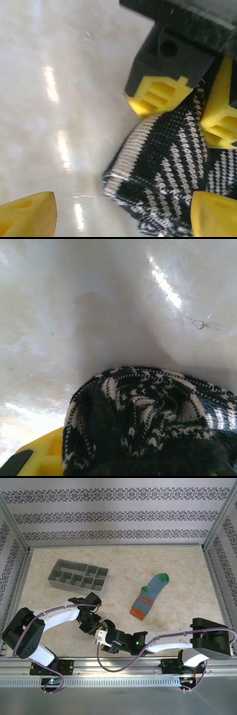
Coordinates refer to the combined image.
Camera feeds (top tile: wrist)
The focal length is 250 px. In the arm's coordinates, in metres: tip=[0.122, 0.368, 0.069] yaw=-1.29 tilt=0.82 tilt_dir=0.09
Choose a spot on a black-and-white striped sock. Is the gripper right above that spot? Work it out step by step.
Black-and-white striped sock: pixel (172, 171)
Where the gripper would land: (104, 204)
Gap right in the picture ≈ 0.024 m
Gap up in the picture ≈ 0.014 m
Picture right, in the arm's axes = (cos(yaw), sin(yaw)) = (cos(-1.29), sin(-1.29)) = (0.277, -0.961)
Picture up, in the arm's axes = (-sin(yaw), cos(yaw)) = (0.961, 0.277)
Move = gap right × picture right + gap up × picture up = 0.024 × (0.277, -0.961) + 0.014 × (0.961, 0.277) = (0.020, -0.019) m
Goal = tip + move = (0.122, 0.368) + (0.020, -0.019) = (0.142, 0.349) m
Length of the move = √(0.020² + (-0.019)²) = 0.028 m
Lined up (within 0.02 m)? 0.028 ≥ 0.02, so no
